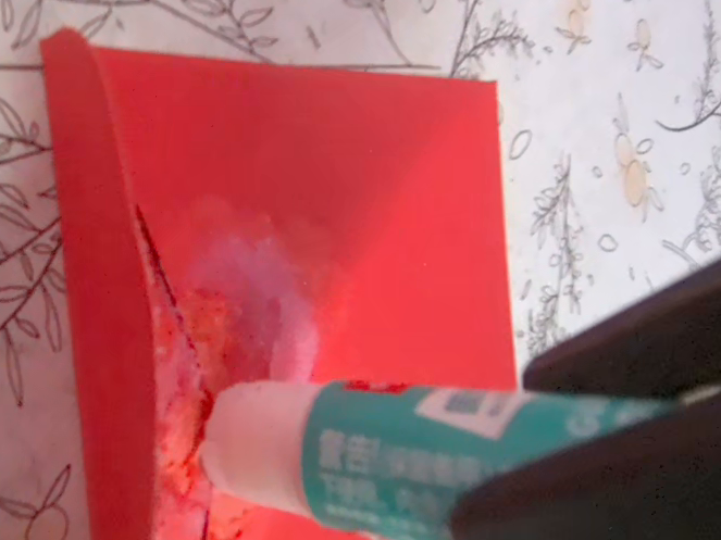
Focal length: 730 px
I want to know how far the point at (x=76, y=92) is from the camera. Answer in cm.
Approximately 8.7 centimeters
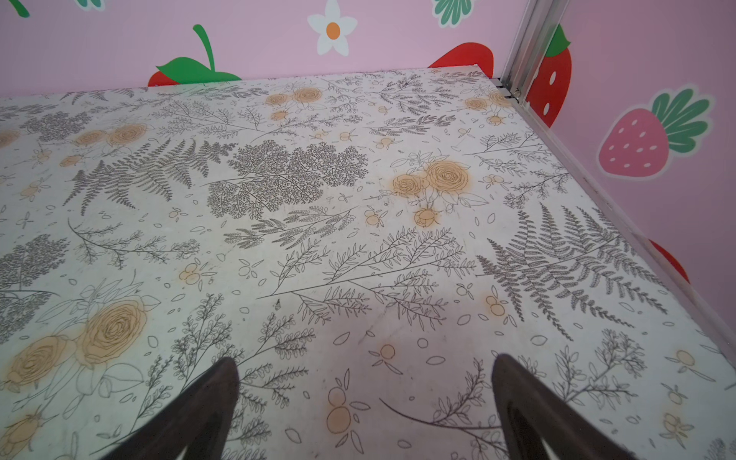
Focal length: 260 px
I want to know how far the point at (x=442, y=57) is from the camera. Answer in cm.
Approximately 38.6 centimeters
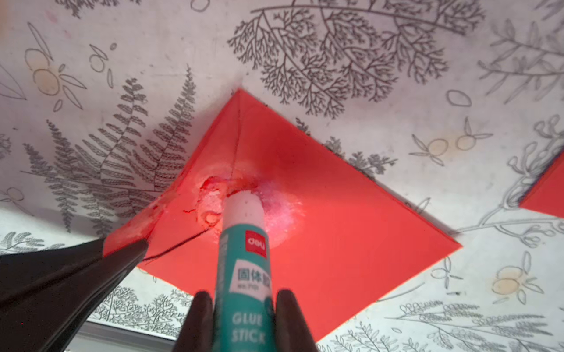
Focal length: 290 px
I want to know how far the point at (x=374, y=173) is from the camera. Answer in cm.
Approximately 11.8 centimeters
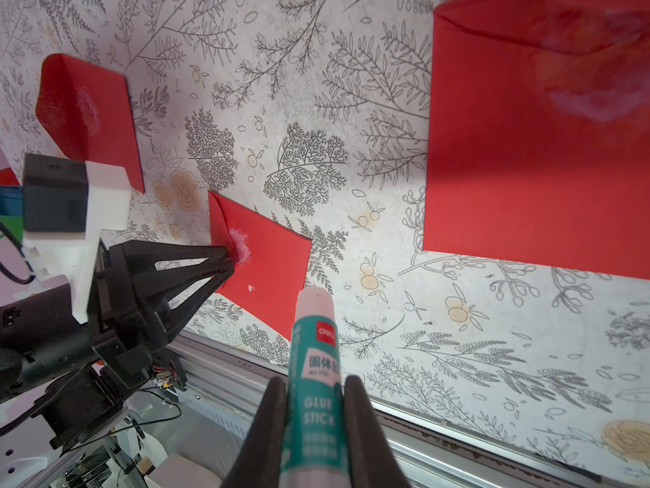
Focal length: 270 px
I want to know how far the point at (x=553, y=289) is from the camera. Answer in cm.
Approximately 14.3 centimeters
